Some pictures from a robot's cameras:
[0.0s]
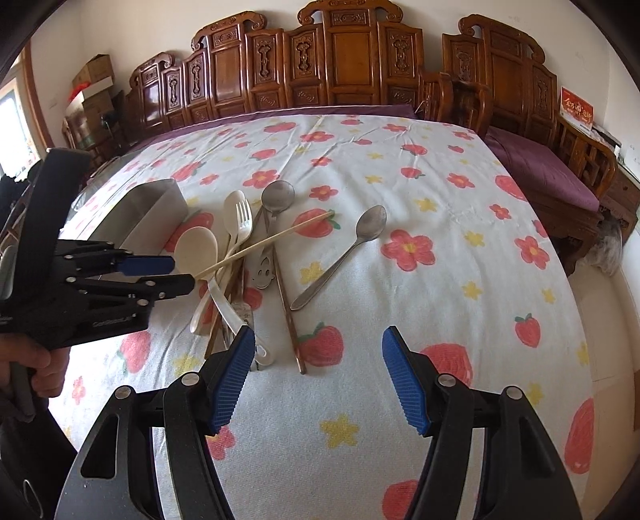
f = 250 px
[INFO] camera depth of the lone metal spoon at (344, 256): 23 centimeters.
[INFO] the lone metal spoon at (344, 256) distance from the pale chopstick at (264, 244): 8 centimeters.
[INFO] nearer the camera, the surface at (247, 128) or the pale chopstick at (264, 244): The pale chopstick at (264, 244).
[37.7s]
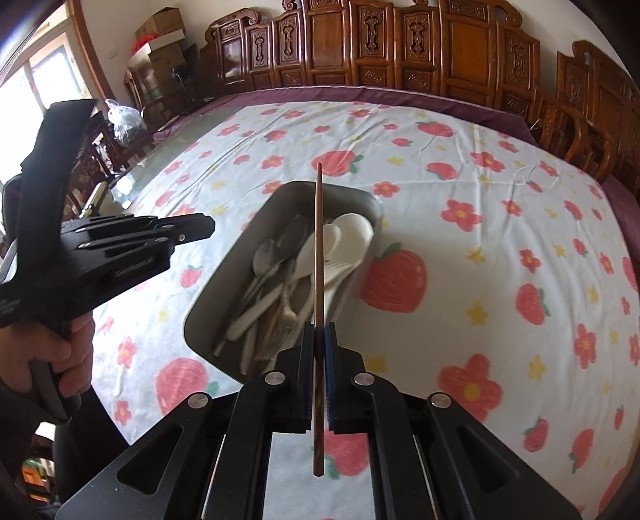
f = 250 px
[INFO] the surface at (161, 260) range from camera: 12 centimeters.
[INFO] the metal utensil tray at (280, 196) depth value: 27 centimeters.
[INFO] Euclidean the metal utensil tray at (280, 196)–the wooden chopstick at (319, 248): 15 centimeters.
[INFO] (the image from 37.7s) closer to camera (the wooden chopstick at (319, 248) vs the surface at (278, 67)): The wooden chopstick at (319, 248).
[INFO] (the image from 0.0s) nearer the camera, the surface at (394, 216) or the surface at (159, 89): The surface at (394, 216).
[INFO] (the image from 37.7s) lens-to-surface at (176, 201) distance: 39 centimeters.
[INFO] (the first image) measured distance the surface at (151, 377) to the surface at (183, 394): 16 centimeters.
